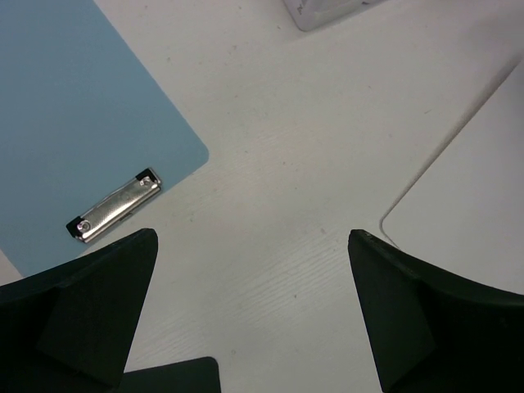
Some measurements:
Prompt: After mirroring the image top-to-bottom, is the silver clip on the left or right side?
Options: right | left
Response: left

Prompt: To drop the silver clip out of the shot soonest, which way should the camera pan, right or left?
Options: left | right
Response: right

